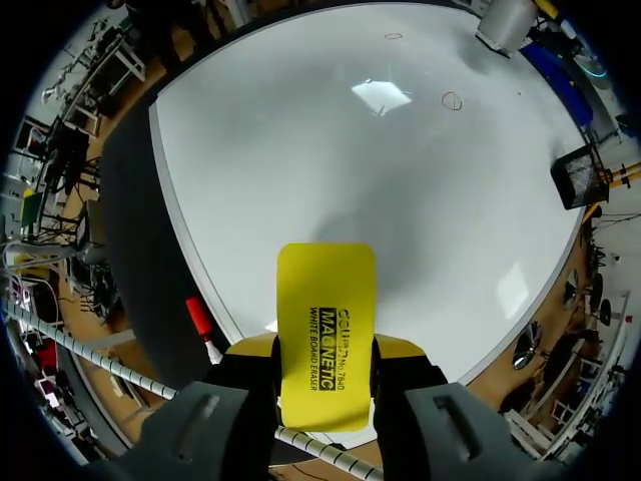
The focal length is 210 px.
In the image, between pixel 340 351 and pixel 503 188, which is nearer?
pixel 340 351

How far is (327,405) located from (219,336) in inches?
5.63

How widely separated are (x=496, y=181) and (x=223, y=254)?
292mm

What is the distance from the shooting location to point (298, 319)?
3.56 inches

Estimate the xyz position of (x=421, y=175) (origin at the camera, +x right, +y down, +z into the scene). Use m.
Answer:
(0.088, -0.064, 0.174)

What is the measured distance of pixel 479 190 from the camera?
17.0cm

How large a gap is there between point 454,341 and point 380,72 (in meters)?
0.306

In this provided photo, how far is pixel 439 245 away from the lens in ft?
0.553

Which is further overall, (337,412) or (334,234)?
(334,234)

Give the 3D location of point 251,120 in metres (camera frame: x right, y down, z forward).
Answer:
(-0.079, -0.132, 0.187)

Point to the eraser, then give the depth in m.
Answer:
(327,331), 0.089 m

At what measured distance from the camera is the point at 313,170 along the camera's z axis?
17.9 centimetres

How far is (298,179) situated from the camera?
0.586 feet

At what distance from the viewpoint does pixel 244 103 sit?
0.621 feet

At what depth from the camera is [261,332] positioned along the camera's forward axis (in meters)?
0.171

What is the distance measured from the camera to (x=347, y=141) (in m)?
0.179

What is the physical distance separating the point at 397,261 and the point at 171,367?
0.944ft

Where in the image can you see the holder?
(581, 175)

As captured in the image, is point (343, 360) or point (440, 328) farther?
point (440, 328)
